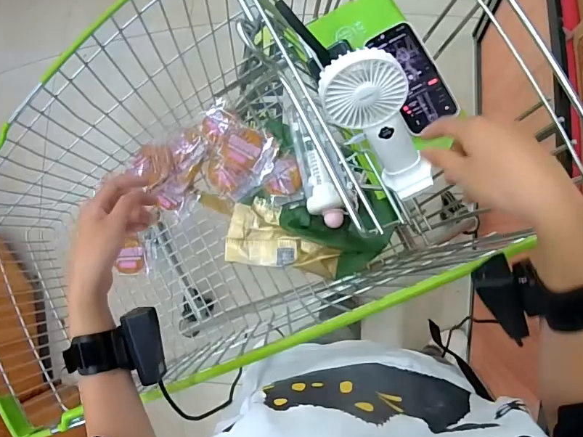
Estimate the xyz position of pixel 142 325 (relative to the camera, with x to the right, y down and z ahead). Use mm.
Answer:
(-139, 94, 385)

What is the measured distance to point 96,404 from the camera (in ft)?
1.169

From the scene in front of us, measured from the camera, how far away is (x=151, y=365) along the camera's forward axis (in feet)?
1.277

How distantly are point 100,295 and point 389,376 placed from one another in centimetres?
27.3

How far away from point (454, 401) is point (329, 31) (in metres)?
0.497

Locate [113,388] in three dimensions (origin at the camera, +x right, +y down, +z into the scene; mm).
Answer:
(-170, 150, 369)

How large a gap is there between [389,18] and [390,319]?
0.875m

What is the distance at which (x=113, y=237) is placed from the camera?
40.6 centimetres

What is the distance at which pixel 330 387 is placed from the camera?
30.6 centimetres

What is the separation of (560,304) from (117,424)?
38.4 cm

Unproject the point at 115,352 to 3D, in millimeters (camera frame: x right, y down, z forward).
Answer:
(-167, 119, 378)

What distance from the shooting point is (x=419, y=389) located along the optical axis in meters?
0.328

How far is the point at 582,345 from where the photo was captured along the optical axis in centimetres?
25.4

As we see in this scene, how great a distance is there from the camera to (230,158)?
840 mm

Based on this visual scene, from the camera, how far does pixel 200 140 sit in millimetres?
858

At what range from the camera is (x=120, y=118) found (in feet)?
2.420
